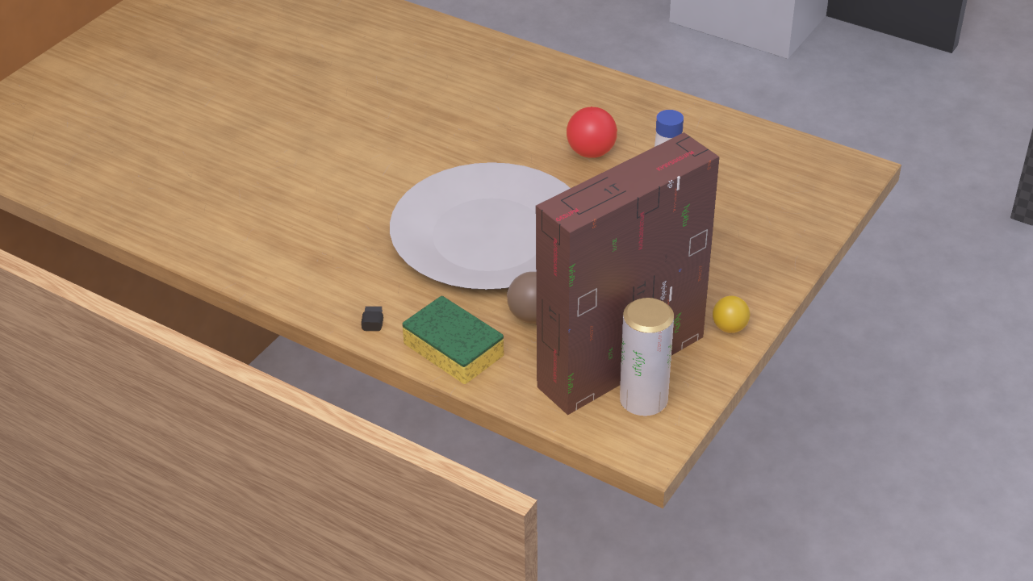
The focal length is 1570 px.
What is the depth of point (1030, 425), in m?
2.895
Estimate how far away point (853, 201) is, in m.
1.995
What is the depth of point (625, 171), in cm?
162.0
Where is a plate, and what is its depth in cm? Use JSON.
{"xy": [473, 223], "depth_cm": 196.5}
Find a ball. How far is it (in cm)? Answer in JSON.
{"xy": [731, 314], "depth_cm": 178.8}
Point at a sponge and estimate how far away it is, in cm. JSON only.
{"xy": [453, 339], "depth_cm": 176.7}
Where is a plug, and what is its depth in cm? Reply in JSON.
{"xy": [372, 319], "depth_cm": 182.1}
